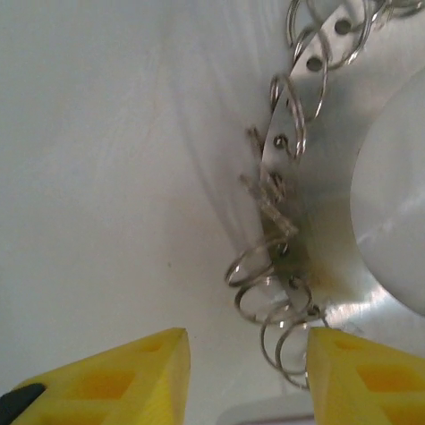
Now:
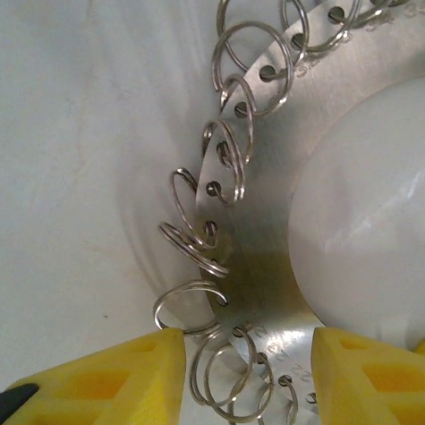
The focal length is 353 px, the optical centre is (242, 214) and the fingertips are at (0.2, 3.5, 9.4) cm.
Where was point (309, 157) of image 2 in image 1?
[378, 113]
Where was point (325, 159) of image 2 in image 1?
[394, 116]
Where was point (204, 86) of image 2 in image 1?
[276, 39]
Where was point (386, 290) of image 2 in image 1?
out of view
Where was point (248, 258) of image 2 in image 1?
[310, 210]
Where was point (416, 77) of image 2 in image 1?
out of view
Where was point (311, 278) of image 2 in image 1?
[371, 239]
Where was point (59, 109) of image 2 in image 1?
[138, 61]
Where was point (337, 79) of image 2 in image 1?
[416, 31]
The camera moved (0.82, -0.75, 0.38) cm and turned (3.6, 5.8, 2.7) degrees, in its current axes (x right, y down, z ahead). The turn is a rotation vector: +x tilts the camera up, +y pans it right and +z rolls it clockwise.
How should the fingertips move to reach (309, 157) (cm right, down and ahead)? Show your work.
In image 1: (378, 113)
Lens distortion: small
With the camera's turn undone = (378, 113) rotated by (-3.6, -5.8, -2.7) degrees = (332, 134)
Disparity in x = 332 − 309 = 23 px
Pixels from centre = 332 − 242 = 90 px
Depth = (focal length × move right − pixels from centre × move ahead) / disparity = (353 × 0.82 − 90 × 0.38) / 23 = (289.46 − 34.2) / 23 = 255.26 / 23 = 11.1 cm
Right of the camera = (x − centre x) × depth / focal length = (309 − 242) × 11.1 / 353 = 2.1 cm
Down from the camera = (y − centre y) × depth / focal length = (157 − 214) × 11.1 / 353 = -1.8 cm
From the fingertips = (right, down, depth) − fingertips = (2.1, -1.8, 11.1) − (0.2, 3.5, 9.4) = (1.9, -5.3, 1.7) cm
Is that point where the fingertips would close? no
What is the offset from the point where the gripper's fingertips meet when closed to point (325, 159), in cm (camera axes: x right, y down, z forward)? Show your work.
In image 1: (394, 116)
Lens distortion: small, but there's too little parallax to triangulate reliably
Depth ≈ 10.3 cm
Right of the camera = (x − centre x) × depth / focal length = (325 − 242) × 10.3 / 353 = 2.4 cm
Down from the camera = (y − centre y) × depth / focal length = (159 − 214) × 10.3 / 353 = -1.6 cm
From the fingertips = (right, down, depth) − fingertips = (2.4, -1.6, 10.3) − (0.2, 3.5, 9.4) = (2.2, -5.1, 0.9) cm
Is that point where the fingertips would close? no
